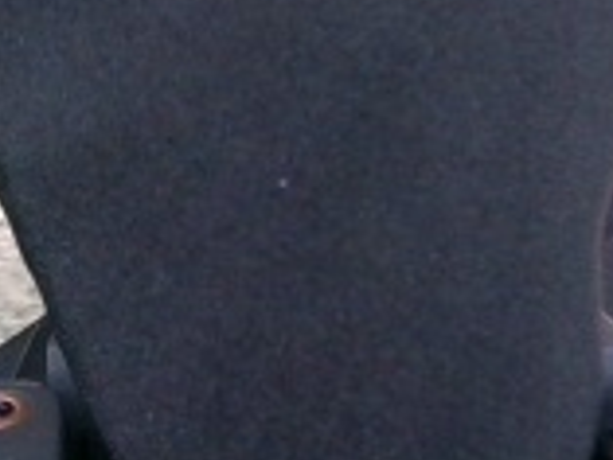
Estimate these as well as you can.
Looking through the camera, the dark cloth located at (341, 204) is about 76mm away.
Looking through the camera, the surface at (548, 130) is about 81mm away.
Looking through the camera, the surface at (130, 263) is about 74mm away.
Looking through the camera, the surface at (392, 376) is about 72mm away.
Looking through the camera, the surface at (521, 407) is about 74mm away.
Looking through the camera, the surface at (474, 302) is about 75mm away.
